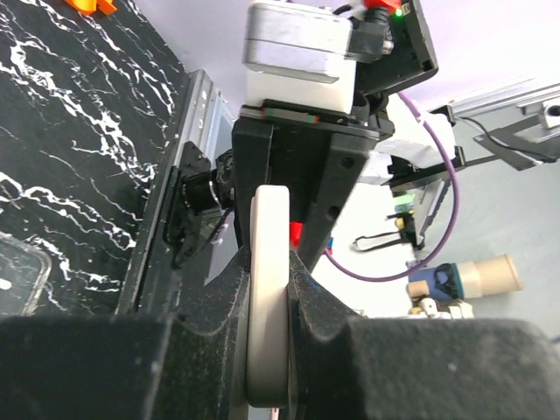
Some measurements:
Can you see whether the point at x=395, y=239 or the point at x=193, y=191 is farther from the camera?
point at x=395, y=239

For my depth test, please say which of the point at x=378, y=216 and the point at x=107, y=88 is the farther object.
point at x=378, y=216

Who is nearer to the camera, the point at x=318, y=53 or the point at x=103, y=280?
point at x=318, y=53

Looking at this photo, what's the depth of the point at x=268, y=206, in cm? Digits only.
12.3

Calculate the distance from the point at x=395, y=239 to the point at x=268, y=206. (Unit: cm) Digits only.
247.3

